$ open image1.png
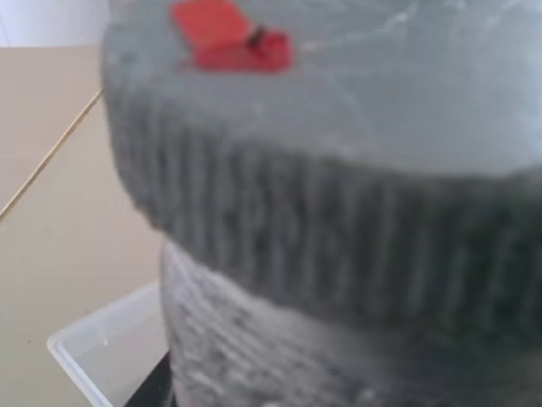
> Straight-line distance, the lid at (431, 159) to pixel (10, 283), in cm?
36.1 centimeters.
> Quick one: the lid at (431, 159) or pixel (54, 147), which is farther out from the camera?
Pixel (54, 147).
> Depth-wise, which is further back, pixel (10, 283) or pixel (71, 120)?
Pixel (71, 120).
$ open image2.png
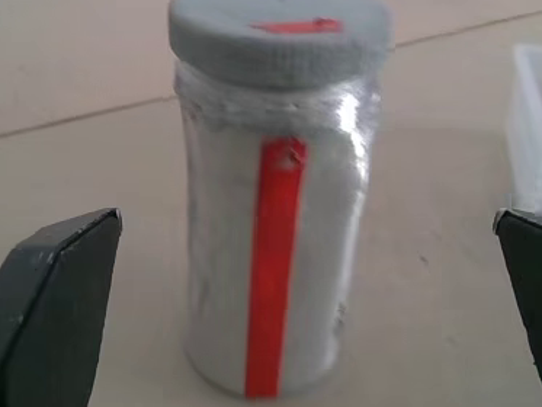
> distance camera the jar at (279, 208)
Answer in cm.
14.5 centimeters.
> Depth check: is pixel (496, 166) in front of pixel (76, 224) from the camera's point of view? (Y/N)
N.
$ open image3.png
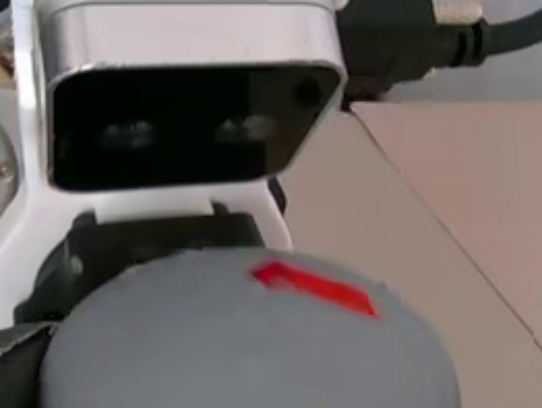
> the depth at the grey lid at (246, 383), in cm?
8.5 centimeters.
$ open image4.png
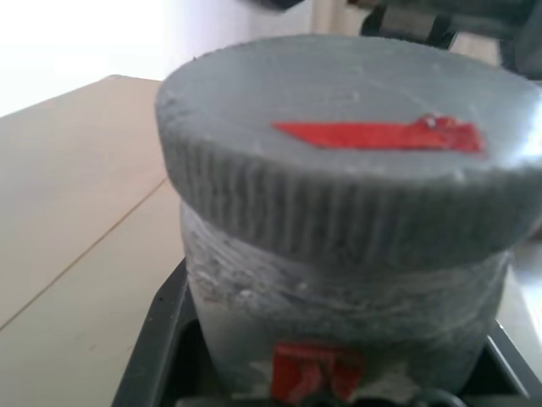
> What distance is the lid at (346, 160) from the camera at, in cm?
4.6 centimeters.
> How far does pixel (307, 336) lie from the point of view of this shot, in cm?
5.9 centimeters.
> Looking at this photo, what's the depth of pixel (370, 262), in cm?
5.2 centimeters.
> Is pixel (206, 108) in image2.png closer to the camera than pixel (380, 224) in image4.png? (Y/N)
N.
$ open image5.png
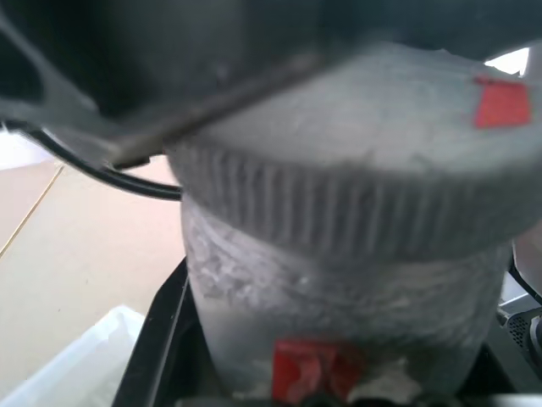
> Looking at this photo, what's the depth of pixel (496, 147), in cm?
4.6 centimeters.
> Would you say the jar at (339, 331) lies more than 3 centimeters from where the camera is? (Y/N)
Y.
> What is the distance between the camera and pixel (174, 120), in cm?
5.1 centimeters.
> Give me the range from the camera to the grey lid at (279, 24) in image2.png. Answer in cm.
12.6 centimeters.
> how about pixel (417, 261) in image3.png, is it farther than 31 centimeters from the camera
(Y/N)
Y.
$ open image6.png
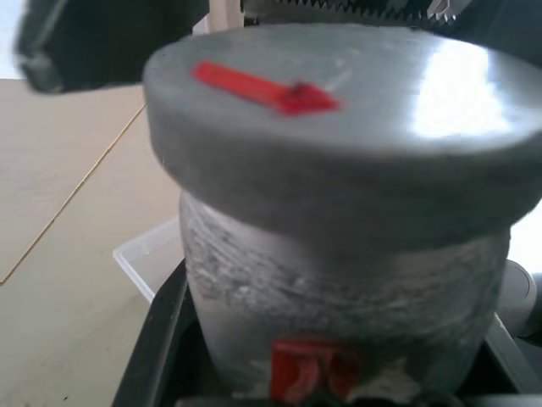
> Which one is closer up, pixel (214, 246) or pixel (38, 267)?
Pixel (214, 246).
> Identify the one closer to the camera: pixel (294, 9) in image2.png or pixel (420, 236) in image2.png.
Pixel (294, 9) in image2.png.
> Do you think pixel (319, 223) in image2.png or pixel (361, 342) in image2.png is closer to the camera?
Pixel (319, 223) in image2.png.
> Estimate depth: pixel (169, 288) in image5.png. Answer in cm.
7.3 centimeters.
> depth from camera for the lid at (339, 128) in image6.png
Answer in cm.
4.7 centimeters.
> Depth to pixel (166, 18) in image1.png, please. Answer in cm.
6.4 centimeters.
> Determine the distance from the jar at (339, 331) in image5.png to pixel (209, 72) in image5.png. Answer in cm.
4.8 centimeters.
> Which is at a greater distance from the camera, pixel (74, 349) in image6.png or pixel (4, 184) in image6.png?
Pixel (4, 184) in image6.png.
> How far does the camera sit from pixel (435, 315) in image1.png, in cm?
4.7 centimeters.
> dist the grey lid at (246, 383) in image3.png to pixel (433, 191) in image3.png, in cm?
52.2 centimeters.
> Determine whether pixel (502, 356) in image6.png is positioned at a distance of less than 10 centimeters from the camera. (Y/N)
Y.
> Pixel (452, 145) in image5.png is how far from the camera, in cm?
4.5 centimeters.
